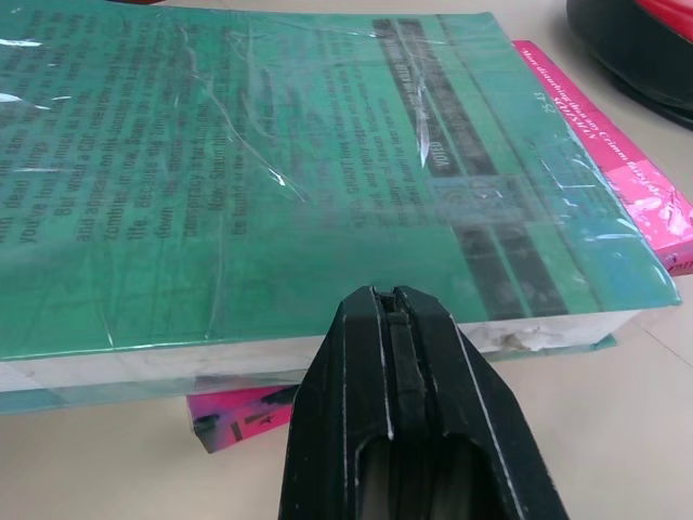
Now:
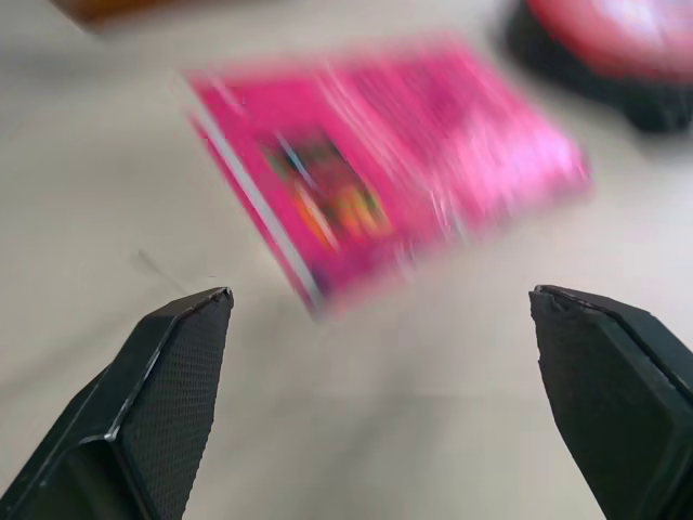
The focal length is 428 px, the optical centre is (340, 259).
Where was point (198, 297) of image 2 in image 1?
on the gripper
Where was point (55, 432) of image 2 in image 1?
on the gripper
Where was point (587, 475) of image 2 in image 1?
on the gripper
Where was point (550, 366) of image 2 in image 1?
on the gripper
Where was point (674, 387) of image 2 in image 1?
on the gripper
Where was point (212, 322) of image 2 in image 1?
on the gripper
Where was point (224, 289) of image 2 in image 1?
on the gripper
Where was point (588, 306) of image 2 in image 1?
on the gripper
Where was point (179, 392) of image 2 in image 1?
on the gripper
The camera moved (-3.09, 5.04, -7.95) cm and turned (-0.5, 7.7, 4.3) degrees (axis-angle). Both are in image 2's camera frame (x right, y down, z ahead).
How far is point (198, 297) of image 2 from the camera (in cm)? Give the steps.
Match in image 1: it moves with the camera, so can't triangulate
Depth ≈ 9.4 cm
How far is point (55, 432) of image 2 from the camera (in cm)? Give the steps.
Match in image 1: it moves with the camera, so can't triangulate
Depth ≈ 5.8 cm
